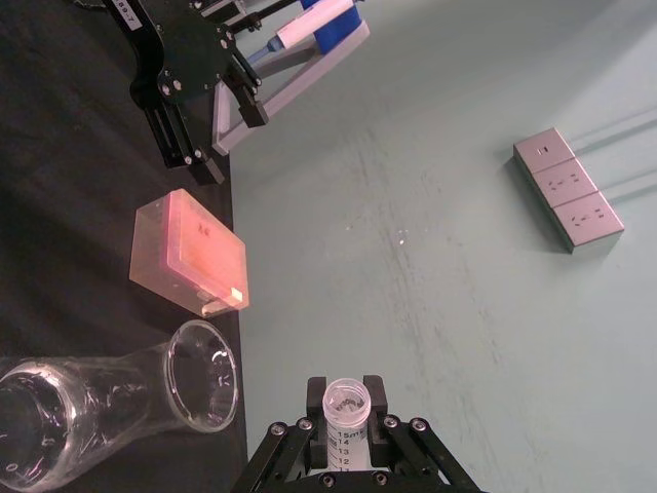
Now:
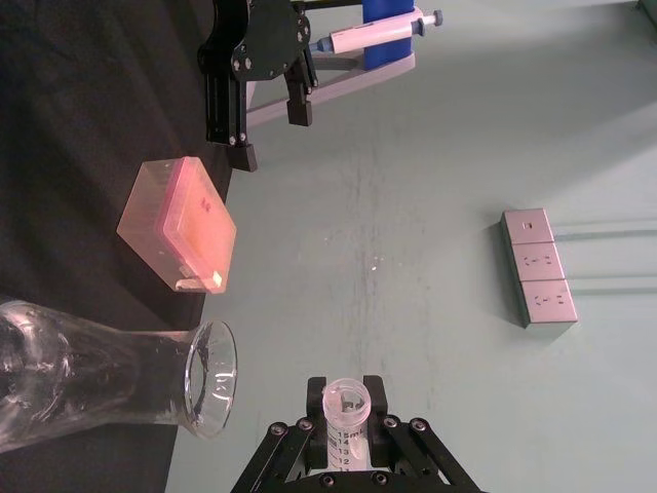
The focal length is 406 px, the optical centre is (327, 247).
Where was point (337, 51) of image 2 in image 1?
[288, 46]
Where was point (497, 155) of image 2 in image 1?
[491, 91]
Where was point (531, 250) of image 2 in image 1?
[553, 173]
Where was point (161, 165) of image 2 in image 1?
[153, 207]
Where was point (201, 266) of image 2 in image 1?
[217, 287]
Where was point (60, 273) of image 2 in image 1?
[86, 330]
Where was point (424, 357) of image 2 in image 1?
[476, 313]
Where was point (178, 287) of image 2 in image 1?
[205, 313]
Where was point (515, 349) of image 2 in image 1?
[567, 277]
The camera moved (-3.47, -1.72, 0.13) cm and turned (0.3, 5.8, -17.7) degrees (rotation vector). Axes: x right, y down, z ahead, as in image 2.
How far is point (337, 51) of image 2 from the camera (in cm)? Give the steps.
Match in image 1: (288, 46)
Lens distortion: small
Without the rotation = (288, 46) rotated by (-0.3, -5.8, 17.7) degrees = (310, 39)
Disparity in x = 310 − 337 = -27 px
Pixels from centre = 310 − 327 = -17 px
Depth = (focal length × move right − pixels from centre × move ahead) / disparity = (406 × (-3.47) − (-17) × 0.13) / (-27) = (-1408.82 − (-2.21)) / (-27) = -1406.61 / (-27) = 52.1 cm
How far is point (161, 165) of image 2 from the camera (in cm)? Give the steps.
Match in image 1: (153, 207)
Lens distortion: small
Without the rotation = (153, 207) rotated by (-0.3, -5.8, 17.7) degrees = (124, 147)
Disparity in x = 124 − 161 = -37 px
Pixels from centre = 124 − 327 = -203 px
Depth = (focal length × move right − pixels from centre × move ahead) / disparity = (406 × (-3.47) − (-203) × 0.13) / (-37) = (-1408.82 − (-26.39)) / (-37) = -1382.43 / (-37) = 37.4 cm
